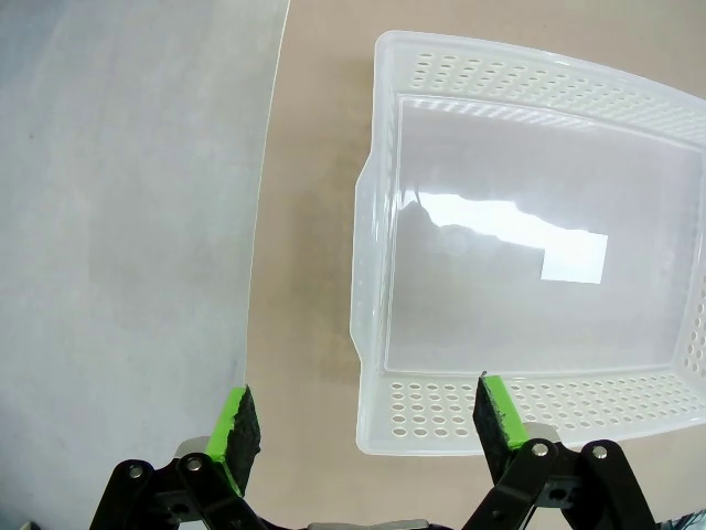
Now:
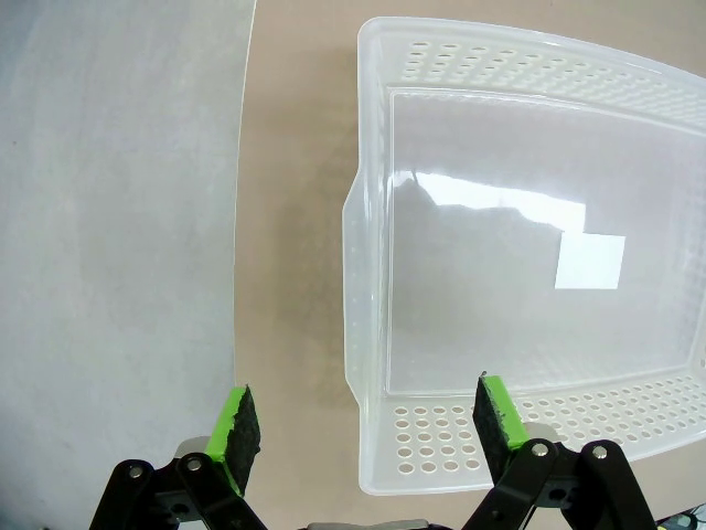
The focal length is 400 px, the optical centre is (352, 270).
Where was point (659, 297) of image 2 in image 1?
[641, 295]
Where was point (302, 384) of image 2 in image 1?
[308, 359]
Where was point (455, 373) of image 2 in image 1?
[448, 355]
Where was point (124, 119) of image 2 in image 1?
[142, 123]
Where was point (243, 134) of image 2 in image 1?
[270, 128]
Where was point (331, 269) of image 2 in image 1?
[341, 251]
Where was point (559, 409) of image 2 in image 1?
[545, 393]
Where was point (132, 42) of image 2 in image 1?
[155, 49]
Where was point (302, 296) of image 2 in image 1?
[313, 274]
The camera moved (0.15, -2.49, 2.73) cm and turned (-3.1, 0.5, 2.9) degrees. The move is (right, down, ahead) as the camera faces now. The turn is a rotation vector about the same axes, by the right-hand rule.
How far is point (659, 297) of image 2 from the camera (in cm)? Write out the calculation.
In image 1: (641, 295)
Lens distortion: too large to triangulate
Depth ≈ 22.4 cm
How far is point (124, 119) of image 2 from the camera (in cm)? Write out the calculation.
In image 1: (142, 123)
Lens distortion: too large to triangulate
Depth ≈ 101.8 cm
